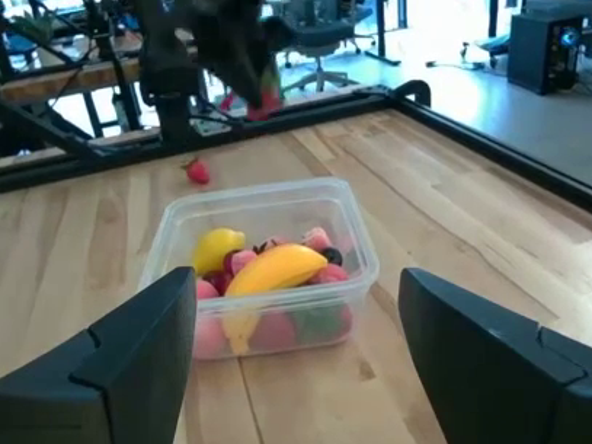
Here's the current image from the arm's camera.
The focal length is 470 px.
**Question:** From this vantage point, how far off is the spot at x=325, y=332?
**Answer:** 33.7 centimetres.

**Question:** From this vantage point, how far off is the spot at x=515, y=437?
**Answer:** 7.1 centimetres.

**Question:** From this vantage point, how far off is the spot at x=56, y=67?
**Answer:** 161.2 centimetres.

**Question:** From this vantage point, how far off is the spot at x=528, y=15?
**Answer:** 310.9 centimetres.

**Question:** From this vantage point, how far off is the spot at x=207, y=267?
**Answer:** 41.3 centimetres.

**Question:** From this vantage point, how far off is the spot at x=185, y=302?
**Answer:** 9.1 centimetres.

